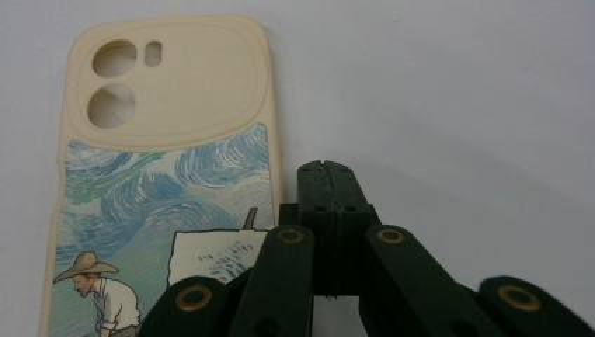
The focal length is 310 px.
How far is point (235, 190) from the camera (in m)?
0.108
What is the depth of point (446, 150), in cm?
13.0
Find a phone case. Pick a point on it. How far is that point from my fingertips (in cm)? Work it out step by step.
Where the fingertips would meet: pixel (321, 186), depth ≈ 11.2 cm
Phone case: pixel (170, 160), depth ≈ 11.0 cm
Ahead = object depth − fingertip depth = 11.0 − 11.2 = -0.2 cm
Right of the fingertips ≈ -5.5 cm
Down from the fingertips ≈ -0.9 cm
Total distance = √(ahead² + right² + down²) = √((-0.2)² + (-5.5)² + (-0.9)²) = 5.6 cm
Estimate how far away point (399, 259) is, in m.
0.063
